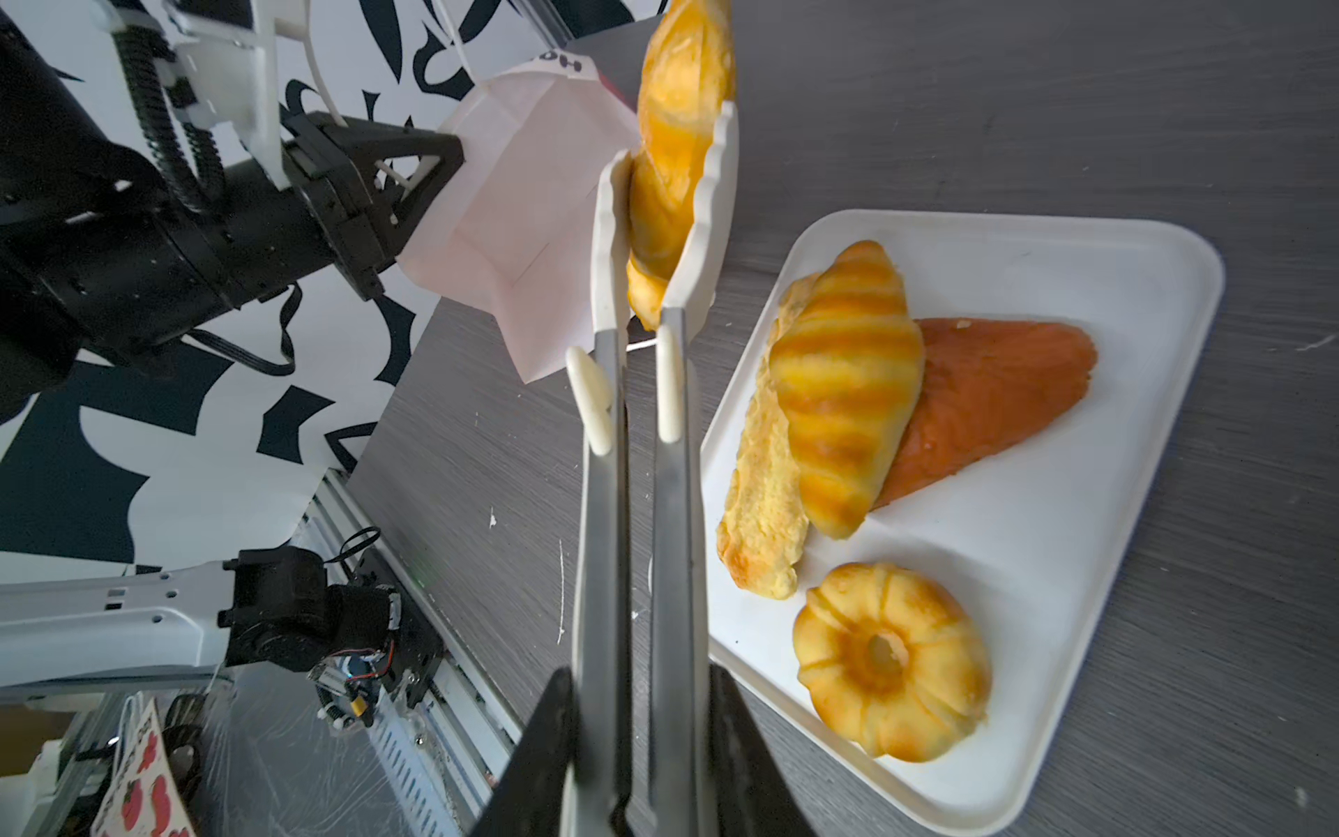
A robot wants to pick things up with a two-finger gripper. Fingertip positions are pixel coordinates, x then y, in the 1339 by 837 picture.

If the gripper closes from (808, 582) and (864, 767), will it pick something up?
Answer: Yes

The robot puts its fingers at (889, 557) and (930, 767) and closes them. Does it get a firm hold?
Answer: Yes

